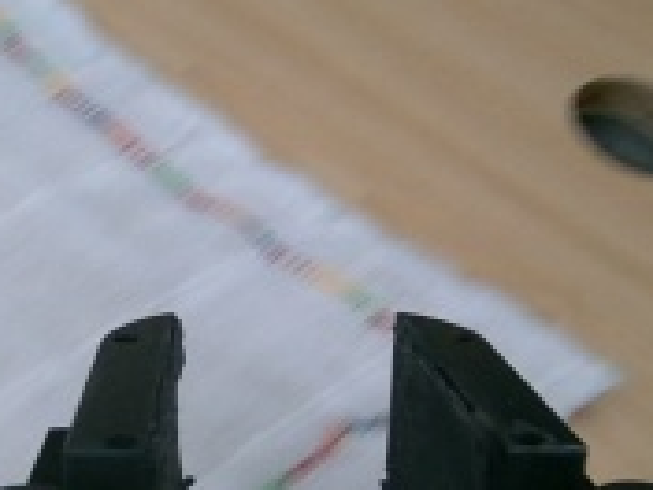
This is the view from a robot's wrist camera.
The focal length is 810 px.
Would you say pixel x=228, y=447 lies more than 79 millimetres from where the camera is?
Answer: Yes
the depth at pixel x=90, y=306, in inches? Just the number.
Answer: 8.2
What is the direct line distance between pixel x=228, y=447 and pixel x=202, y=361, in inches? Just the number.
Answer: 1.0
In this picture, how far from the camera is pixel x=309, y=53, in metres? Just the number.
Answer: 0.291
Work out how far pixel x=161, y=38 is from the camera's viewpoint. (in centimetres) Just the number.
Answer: 28.0
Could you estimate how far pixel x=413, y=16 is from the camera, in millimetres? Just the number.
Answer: 315
